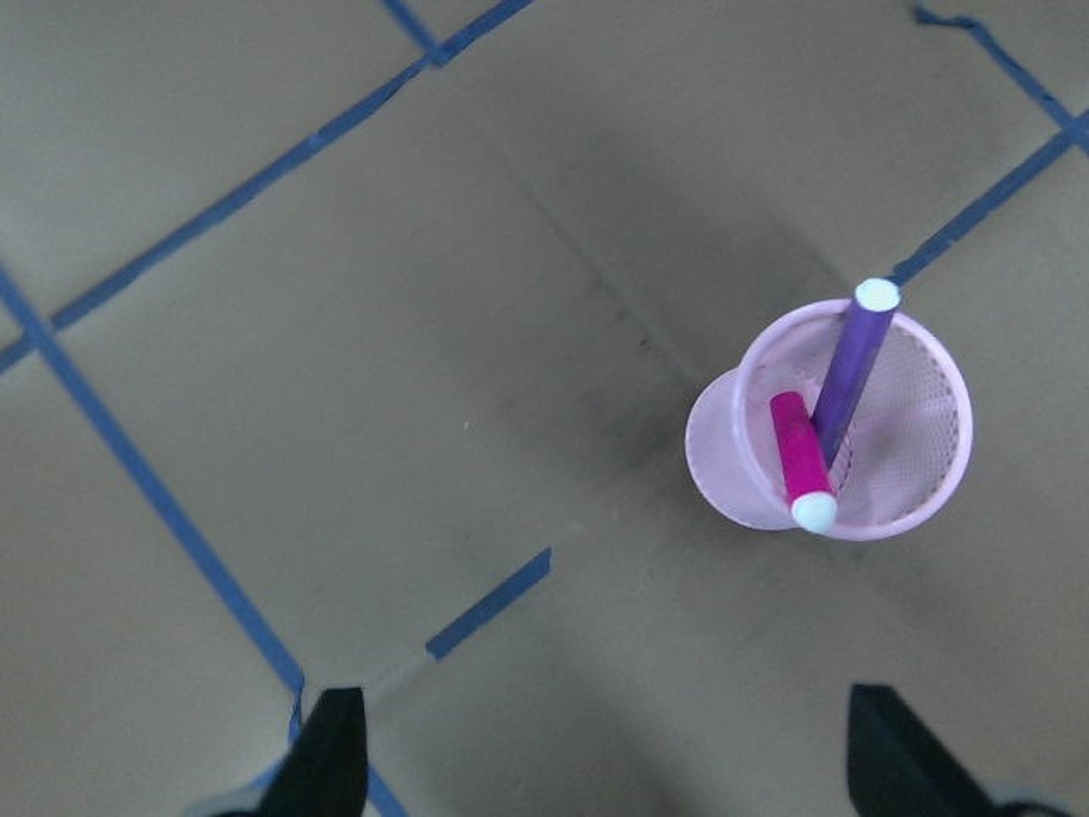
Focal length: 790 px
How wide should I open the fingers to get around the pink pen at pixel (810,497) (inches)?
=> Around 0.6 in, I'd say.
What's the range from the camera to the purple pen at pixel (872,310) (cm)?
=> That's 24.2 cm.
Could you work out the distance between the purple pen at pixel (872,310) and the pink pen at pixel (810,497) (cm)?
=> Roughly 7.2 cm.
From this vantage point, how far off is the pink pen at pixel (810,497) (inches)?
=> 11.0 in from the camera.
